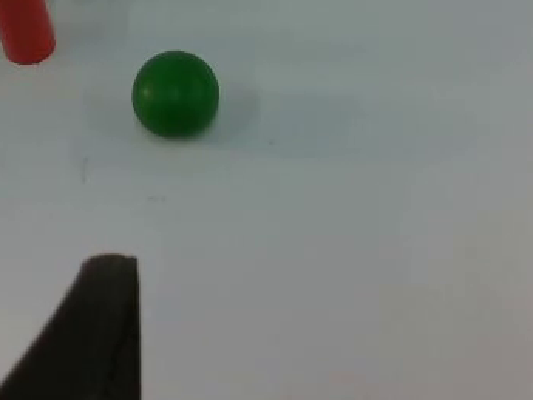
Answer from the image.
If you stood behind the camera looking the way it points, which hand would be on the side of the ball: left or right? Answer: left
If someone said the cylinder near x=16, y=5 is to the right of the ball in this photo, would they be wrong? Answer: yes
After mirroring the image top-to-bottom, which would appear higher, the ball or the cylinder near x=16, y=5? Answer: the ball
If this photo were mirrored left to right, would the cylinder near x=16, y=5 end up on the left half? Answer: no
